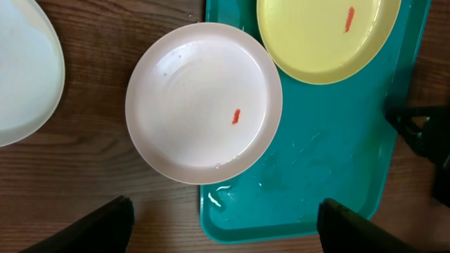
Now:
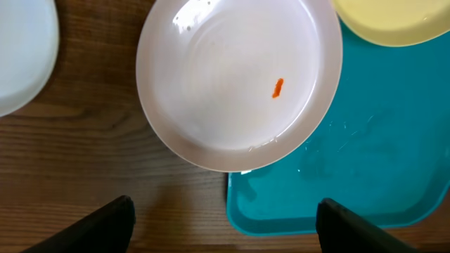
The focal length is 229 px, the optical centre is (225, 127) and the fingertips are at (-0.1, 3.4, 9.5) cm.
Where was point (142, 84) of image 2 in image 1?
[130, 115]
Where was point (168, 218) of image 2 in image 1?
[150, 232]
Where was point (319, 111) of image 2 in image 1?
[269, 133]
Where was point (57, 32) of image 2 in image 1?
[63, 76]
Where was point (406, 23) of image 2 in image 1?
[327, 67]
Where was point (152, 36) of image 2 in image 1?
[138, 79]
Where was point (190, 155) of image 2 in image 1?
[169, 172]
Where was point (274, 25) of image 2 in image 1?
[230, 70]
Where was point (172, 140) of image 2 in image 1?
[153, 160]
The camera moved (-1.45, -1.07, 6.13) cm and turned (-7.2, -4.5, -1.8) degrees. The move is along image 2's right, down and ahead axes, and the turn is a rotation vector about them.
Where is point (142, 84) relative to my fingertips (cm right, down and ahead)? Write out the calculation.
Same point in image 1: (130, 115)
Lens distortion: small
Without the rotation = (130, 115) rotated by (7.2, 4.5, 1.8) degrees = (150, 84)
Parallax in x = 150 - 142 = 8 px, too small to triangulate
Estimated depth: about 20.0 cm
Right of the camera = (x - centre x) * depth / focal length = (142 - 225) * 20.0 / 229 = -7.2 cm
Down from the camera = (y - centre y) * depth / focal length = (84 - 127) * 20.0 / 229 = -3.8 cm
Offset = (right, down, depth) - fingertips = (-7.2, -3.8, 20.0) - (-0.1, 3.4, 9.5) = (-7.1, -7.2, 10.5) cm
If I closed now, would that point be between the fingertips? no
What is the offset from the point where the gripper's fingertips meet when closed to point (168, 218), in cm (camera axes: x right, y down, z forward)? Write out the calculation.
Same point in image 1: (150, 232)
Lens distortion: small
Without the rotation = (150, 232) rotated by (7.2, 4.5, 1.8) degrees = (170, 195)
Parallax in y = 195 - 218 = -23 px
Pixels from centre = 195 - 127 = 68 px
Depth = (focal length * move down - pixels from centre * move ahead) / parallax = (229 * (-1.07) - 68 * 6.13) / (-23) = (-245.03 - 416.84) / (-23) = -661.87 / (-23) = 28.8 cm
Right of the camera: about -7.3 cm
Down from the camera: about 11.6 cm
Offset = (right, down, depth) - fingertips = (-7.3, 11.6, 28.8) - (-0.1, 3.4, 9.5) = (-7.2, 8.2, 19.3) cm
If I closed now, would that point be between the fingertips? no
